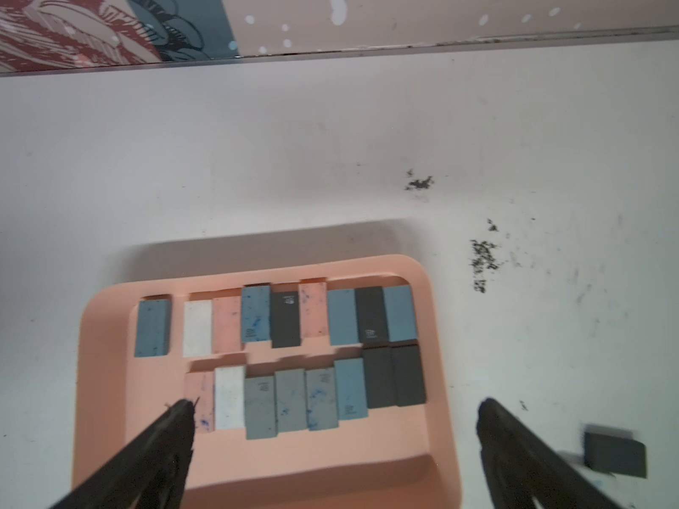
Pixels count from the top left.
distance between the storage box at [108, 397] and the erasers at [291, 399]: 14.3 centimeters
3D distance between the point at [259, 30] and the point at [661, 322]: 48.1 centimeters
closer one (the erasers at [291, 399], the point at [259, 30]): the erasers at [291, 399]
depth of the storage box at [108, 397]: 22.3 centimeters
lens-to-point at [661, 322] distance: 27.1 centimeters
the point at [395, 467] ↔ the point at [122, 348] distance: 25.0 centimeters
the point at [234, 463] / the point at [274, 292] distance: 13.5 centimeters
